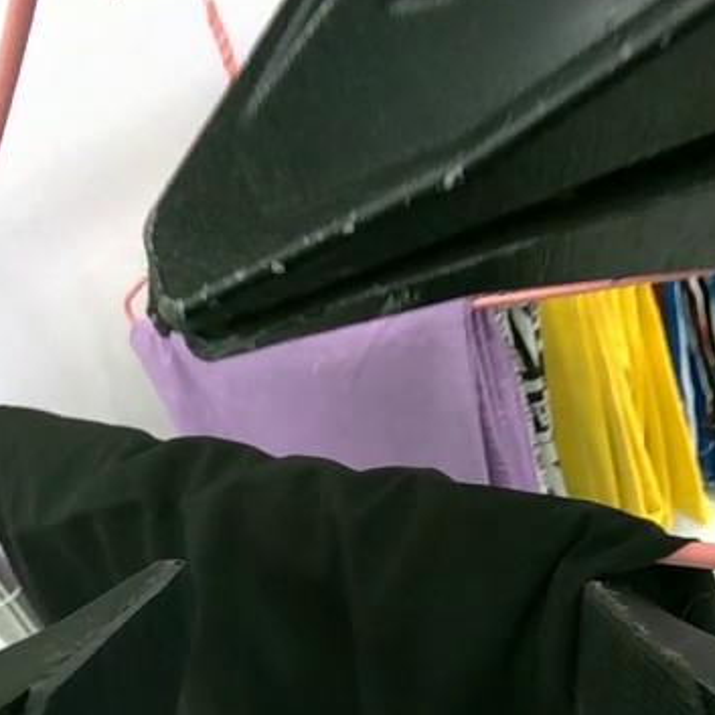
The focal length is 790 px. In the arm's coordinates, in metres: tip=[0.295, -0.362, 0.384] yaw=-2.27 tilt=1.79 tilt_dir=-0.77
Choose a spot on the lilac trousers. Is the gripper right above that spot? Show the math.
Lilac trousers: pixel (314, 406)
Where the gripper would land: (398, 644)
Offset right in the picture ≈ -0.069 m
Offset up in the picture ≈ 0.267 m
Picture right, in the arm's axes = (cos(yaw), sin(yaw)) = (cos(-2.27), sin(-2.27)) = (-0.644, -0.765)
Picture up, in the arm's axes = (-sin(yaw), cos(yaw)) = (0.765, -0.644)
Move = offset right · picture right + offset up · picture up = -0.069 · (-0.644, -0.765) + 0.267 · (0.765, -0.644) = (0.249, -0.119) m
Target = tip + move = (0.295, -0.362) + (0.249, -0.119) = (0.544, -0.481) m
Length of the move = √(0.249² + (-0.119)²) = 0.276 m
Lined up (within 0.02 m)? 0.276 ≥ 0.02, so no
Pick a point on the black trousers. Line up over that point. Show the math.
Black trousers: pixel (314, 578)
Where the gripper would land: (398, 644)
Offset right in the picture ≈ -0.019 m
Offset up in the picture ≈ 0.022 m
Picture right, in the arm's axes = (cos(yaw), sin(yaw)) = (cos(-2.27), sin(-2.27)) = (-0.644, -0.765)
Picture up, in the arm's axes = (-sin(yaw), cos(yaw)) = (0.765, -0.644)
Move = offset right · picture right + offset up · picture up = -0.019 · (-0.644, -0.765) + 0.022 · (0.765, -0.644) = (0.029, 0.000) m
Target = tip + move = (0.295, -0.362) + (0.029, 0.000) = (0.324, -0.362) m
Length of the move = √(0.029² + 0.000²) = 0.029 m
Already lined up (within 0.02 m)? 0.029 ≥ 0.02, so no
